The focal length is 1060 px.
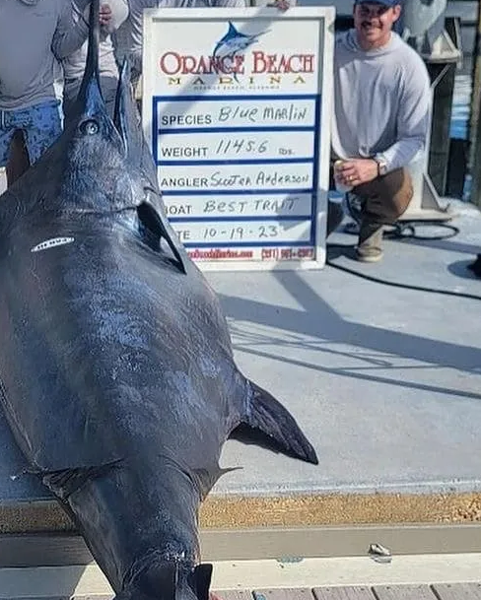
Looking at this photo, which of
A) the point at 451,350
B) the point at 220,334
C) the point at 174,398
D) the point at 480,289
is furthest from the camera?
the point at 480,289

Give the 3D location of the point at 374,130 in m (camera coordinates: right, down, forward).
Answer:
(0.62, -0.79, 4.91)

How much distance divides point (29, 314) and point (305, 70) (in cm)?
239

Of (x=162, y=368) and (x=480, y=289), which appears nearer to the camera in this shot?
(x=162, y=368)

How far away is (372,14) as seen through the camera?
4762 mm

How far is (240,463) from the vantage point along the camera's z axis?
9.62 feet

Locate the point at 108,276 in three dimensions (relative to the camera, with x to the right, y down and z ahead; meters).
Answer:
(-0.35, -0.06, 2.82)

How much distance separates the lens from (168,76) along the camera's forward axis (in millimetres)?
4645

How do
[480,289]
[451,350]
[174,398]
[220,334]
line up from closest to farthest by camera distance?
[174,398]
[220,334]
[451,350]
[480,289]

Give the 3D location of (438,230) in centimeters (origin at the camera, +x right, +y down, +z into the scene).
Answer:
(100, -36, 543)

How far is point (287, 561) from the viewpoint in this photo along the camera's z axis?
2.83 metres

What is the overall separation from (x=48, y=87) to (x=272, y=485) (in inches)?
95.4

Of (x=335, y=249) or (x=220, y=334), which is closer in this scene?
(x=220, y=334)

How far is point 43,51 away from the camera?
175 inches

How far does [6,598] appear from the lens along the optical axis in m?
2.61

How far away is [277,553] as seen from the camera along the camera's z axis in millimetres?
2829

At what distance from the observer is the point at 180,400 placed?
96.1 inches

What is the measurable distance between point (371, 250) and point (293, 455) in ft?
7.02

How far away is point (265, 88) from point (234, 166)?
1.24 feet

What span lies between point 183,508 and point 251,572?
0.79 m

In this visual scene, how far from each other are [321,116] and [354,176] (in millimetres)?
313

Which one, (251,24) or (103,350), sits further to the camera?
(251,24)

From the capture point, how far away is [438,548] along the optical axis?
9.46 feet
